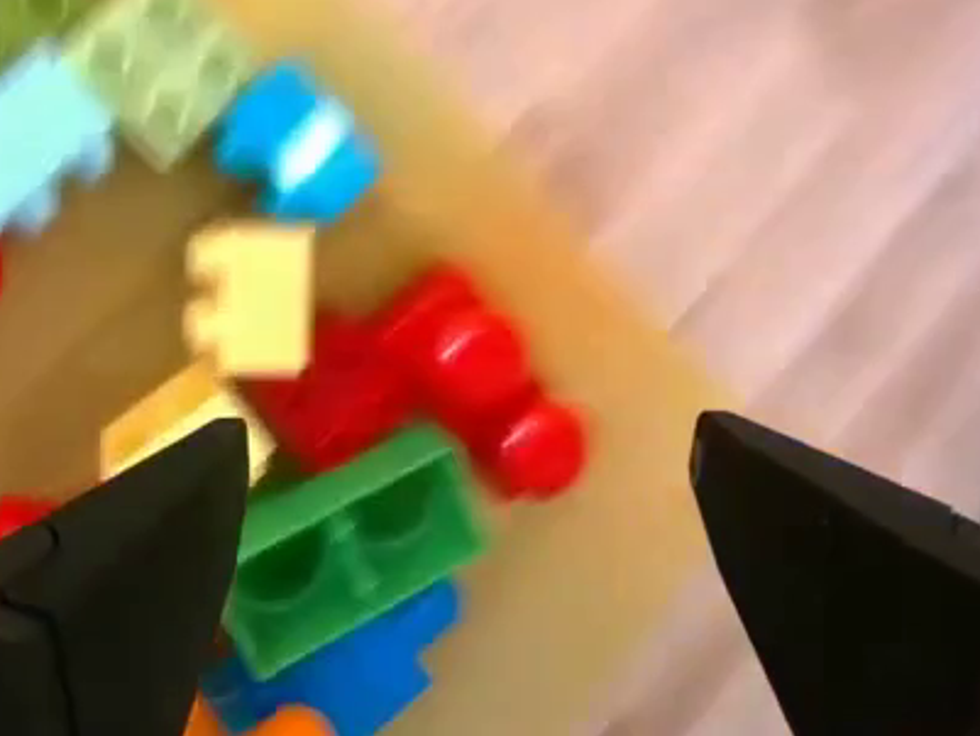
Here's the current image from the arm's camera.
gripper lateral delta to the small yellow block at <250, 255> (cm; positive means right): -4.3
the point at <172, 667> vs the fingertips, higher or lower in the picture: lower
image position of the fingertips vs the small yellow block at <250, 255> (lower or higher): lower
